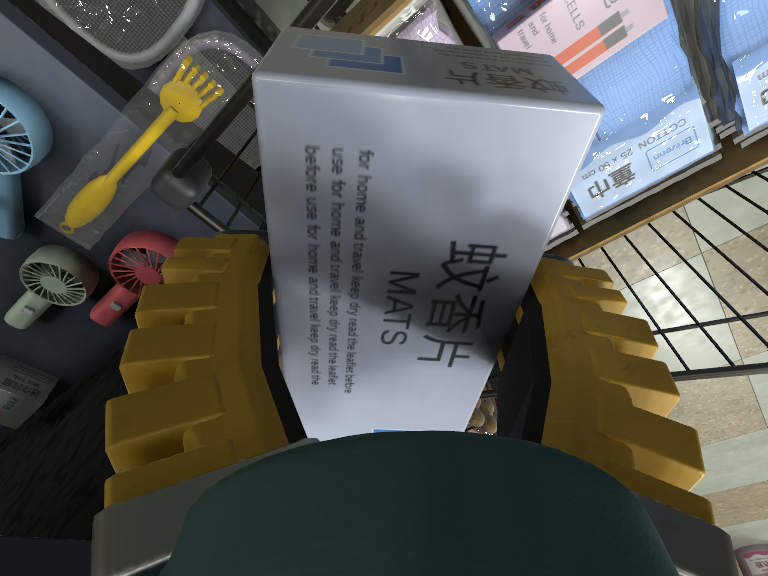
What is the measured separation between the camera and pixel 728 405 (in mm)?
1676

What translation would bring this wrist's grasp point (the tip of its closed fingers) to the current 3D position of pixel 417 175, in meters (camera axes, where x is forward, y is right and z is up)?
(-0.036, 0.004, 0.027)

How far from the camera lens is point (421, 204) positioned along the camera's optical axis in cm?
8.6

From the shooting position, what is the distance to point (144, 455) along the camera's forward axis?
62mm

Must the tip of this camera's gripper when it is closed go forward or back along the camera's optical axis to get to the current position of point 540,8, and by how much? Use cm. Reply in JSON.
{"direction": "forward", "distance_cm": 17.2}

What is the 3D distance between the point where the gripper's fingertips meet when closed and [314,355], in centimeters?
2.6

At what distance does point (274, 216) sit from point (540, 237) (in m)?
0.06

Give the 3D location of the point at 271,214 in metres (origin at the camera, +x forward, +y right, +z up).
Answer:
(0.088, -0.023, 0.015)

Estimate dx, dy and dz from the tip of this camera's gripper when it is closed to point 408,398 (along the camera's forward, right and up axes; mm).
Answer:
(16, 5, -29)

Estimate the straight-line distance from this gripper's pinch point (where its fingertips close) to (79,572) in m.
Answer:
0.24

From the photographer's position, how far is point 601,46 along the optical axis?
305 mm

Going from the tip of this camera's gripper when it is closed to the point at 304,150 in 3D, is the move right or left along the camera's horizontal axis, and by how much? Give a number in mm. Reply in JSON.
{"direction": "left", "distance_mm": 17}

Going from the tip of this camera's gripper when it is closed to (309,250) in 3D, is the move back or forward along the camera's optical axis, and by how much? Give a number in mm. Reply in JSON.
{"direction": "back", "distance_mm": 24}

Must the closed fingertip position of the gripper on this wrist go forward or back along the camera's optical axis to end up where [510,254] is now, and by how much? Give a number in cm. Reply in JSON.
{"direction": "back", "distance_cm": 2.3}

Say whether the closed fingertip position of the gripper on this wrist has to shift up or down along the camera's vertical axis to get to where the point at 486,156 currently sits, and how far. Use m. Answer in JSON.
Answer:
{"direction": "up", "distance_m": 0.030}

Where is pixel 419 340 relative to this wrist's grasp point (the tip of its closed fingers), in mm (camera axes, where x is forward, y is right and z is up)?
(-3, 7, -9)

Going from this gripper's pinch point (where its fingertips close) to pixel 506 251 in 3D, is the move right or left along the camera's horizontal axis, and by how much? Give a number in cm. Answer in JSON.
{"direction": "right", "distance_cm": 2.4}

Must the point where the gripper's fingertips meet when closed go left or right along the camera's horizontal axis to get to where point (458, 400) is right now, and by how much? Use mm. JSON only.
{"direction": "right", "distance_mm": 21}

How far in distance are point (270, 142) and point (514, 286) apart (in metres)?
0.06

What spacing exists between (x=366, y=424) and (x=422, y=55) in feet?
0.36
